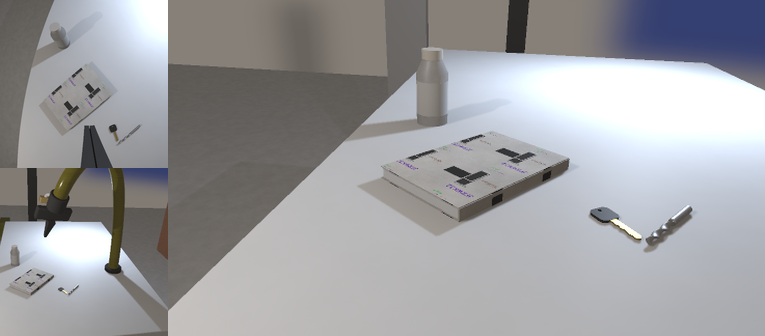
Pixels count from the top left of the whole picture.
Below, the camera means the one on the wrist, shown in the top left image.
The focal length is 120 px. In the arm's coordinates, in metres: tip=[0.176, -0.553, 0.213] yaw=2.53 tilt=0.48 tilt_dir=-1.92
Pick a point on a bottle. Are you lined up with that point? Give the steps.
Bottle: pixel (59, 36)
Spot straight below the gripper: (92, 111)
Offset right in the picture ≈ -0.085 m
Offset up in the picture ≈ 0.209 m
Picture right, in the arm's axes = (cos(yaw), sin(yaw)) = (cos(2.53), sin(2.53)) = (-0.819, 0.574)
Picture up, in the arm's axes = (-sin(yaw), cos(yaw)) = (-0.574, -0.819)
Move = offset right · picture right + offset up · picture up = -0.085 · (-0.819, 0.574) + 0.209 · (-0.574, -0.819) = (-0.050, -0.220) m
New position = tip + move = (0.176, -0.553) + (-0.050, -0.220) = (0.126, -0.773) m
Length of the move = √((-0.050)² + (-0.220)²) = 0.226 m
Lined up (within 0.02 m)? 0.226 ≥ 0.02, so no
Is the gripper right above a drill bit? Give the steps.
Drill bit: pixel (130, 134)
Spot straight below the gripper: (92, 111)
Offset right in the picture ≈ 0.117 m
Offset up in the picture ≈ -0.074 m
Picture right, in the arm's axes = (cos(yaw), sin(yaw)) = (cos(2.53), sin(2.53)) = (-0.819, 0.574)
Picture up, in the arm's axes = (-sin(yaw), cos(yaw)) = (-0.574, -0.819)
Move = offset right · picture right + offset up · picture up = 0.117 · (-0.819, 0.574) + (-0.074) · (-0.574, -0.819) = (-0.053, 0.128) m
New position = tip + move = (0.176, -0.553) + (-0.053, 0.128) = (0.123, -0.425) m
Length of the move = √((-0.053)² + 0.128²) = 0.139 m
Lined up (within 0.02 m)? 0.139 ≥ 0.02, so no
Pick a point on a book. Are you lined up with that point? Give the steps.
Book: pixel (77, 97)
Spot straight below the gripper: (92, 111)
Offset right in the picture ≈ -0.043 m
Offset up in the picture ≈ 0.043 m
Picture right, in the arm's axes = (cos(yaw), sin(yaw)) = (cos(2.53), sin(2.53)) = (-0.819, 0.574)
Picture up, in the arm's axes = (-sin(yaw), cos(yaw)) = (-0.574, -0.819)
Move = offset right · picture right + offset up · picture up = -0.043 · (-0.819, 0.574) + 0.043 · (-0.574, -0.819) = (0.011, -0.060) m
New position = tip + move = (0.176, -0.553) + (0.011, -0.060) = (0.187, -0.613) m
Length of the move = √(0.011² + (-0.060)²) = 0.061 m
Lined up (within 0.02 m)? 0.061 ≥ 0.02, so no
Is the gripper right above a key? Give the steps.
Key: pixel (114, 130)
Spot straight below the gripper: (92, 111)
Offset right in the picture ≈ 0.066 m
Offset up in the picture ≈ -0.060 m
Picture right, in the arm's axes = (cos(yaw), sin(yaw)) = (cos(2.53), sin(2.53)) = (-0.819, 0.574)
Picture up, in the arm's axes = (-sin(yaw), cos(yaw)) = (-0.574, -0.819)
Move = offset right · picture right + offset up · picture up = 0.066 · (-0.819, 0.574) + (-0.060) · (-0.574, -0.819) = (-0.020, 0.087) m
New position = tip + move = (0.176, -0.553) + (-0.020, 0.087) = (0.156, -0.466) m
Length of the move = √((-0.020)² + 0.087²) = 0.089 m
Lined up (within 0.02 m)? 0.089 ≥ 0.02, so no
